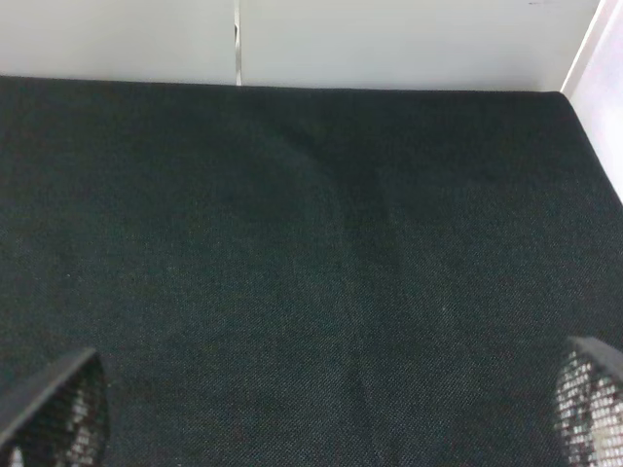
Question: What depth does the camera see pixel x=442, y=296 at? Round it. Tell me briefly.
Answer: Relative to the camera, pixel x=442, y=296 sits at a depth of 48 cm.

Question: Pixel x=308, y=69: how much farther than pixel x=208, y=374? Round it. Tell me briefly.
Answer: With pixel x=208, y=374 set to zero depth, pixel x=308, y=69 sits at 24 cm.

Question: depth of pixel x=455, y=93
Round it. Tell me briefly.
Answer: Pixel x=455, y=93 appears at a camera distance of 68 cm.

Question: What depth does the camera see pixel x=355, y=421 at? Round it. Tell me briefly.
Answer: Looking through the camera, pixel x=355, y=421 is about 40 cm away.

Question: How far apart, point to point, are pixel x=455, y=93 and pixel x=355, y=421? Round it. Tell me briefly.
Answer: Taking depth into account, pixel x=455, y=93 and pixel x=355, y=421 are 42 cm apart.

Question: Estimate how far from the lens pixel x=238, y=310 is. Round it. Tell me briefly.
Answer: The range from the camera to pixel x=238, y=310 is 45 cm.

